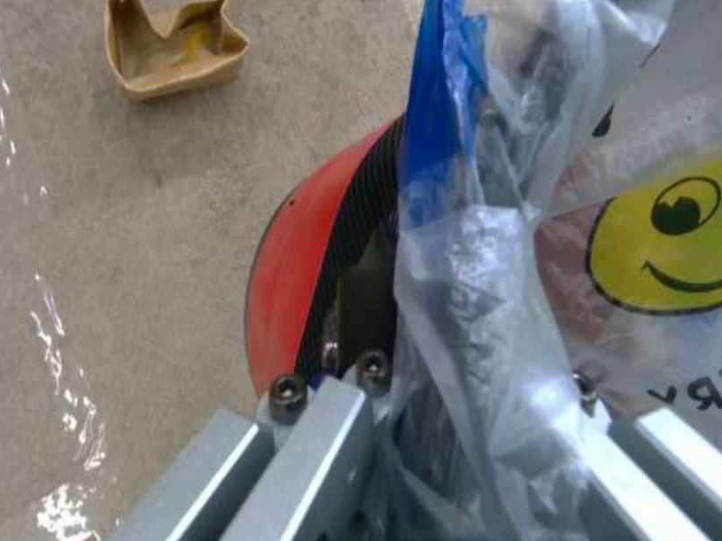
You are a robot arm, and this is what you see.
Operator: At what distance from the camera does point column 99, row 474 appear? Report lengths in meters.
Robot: Close to 0.400 m.
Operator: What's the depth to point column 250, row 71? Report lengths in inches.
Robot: About 21.2 in from the camera.
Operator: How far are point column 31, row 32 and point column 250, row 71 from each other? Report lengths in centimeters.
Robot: My estimate is 23.1 cm.
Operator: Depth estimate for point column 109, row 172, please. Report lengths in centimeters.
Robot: About 45.4 cm.
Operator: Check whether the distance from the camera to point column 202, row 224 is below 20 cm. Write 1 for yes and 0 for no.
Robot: 0
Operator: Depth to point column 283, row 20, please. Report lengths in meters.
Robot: Close to 0.570 m.
